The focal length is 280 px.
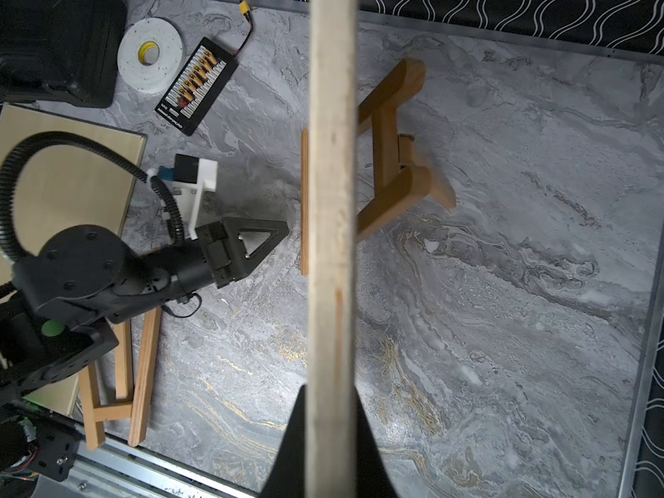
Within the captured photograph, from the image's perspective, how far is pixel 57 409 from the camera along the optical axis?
1.508 feet

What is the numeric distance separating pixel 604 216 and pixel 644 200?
59 millimetres

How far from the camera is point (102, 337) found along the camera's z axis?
0.903 ft

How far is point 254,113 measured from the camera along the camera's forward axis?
463 mm

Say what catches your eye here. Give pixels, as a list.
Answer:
- standing easel (387,142)

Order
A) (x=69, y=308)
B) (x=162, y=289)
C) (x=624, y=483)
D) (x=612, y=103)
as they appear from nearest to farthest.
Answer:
(x=69, y=308)
(x=162, y=289)
(x=624, y=483)
(x=612, y=103)

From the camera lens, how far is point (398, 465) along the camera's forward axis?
0.401 metres

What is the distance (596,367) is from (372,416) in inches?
12.52

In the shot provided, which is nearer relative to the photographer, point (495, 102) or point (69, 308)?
point (69, 308)

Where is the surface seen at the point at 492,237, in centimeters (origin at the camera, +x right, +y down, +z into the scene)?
(23.7, -1.6, 41.0)

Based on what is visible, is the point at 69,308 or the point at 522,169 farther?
the point at 522,169

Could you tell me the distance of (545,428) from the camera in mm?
386

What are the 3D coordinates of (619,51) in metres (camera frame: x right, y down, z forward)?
(0.436, -0.279, 0.414)

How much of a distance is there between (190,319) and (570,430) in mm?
569

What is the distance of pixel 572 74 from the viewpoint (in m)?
0.417

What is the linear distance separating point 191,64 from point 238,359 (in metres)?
0.458

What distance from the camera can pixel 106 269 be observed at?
23.8 cm

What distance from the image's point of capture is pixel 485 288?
406 millimetres
